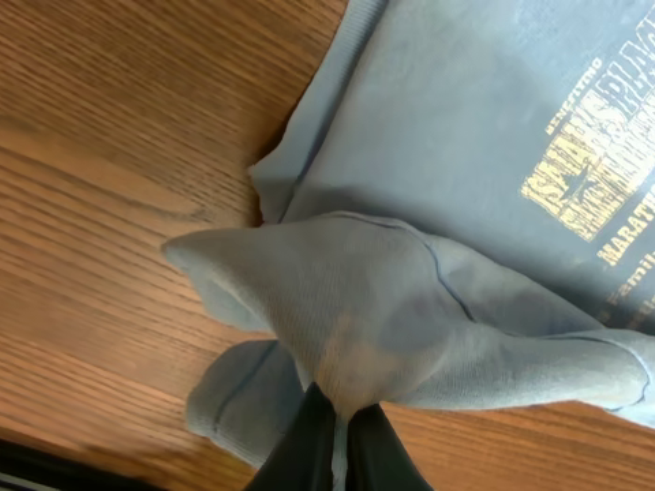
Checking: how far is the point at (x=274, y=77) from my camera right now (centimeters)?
Approx. 18.6 cm

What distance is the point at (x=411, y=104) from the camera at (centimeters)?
Approx. 19.0 cm

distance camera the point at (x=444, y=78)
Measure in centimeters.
Approx. 18.5 cm

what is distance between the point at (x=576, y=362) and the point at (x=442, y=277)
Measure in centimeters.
Approx. 7.7 cm

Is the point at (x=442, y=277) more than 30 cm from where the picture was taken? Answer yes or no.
No

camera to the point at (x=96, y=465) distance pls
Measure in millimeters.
Approx. 290 mm

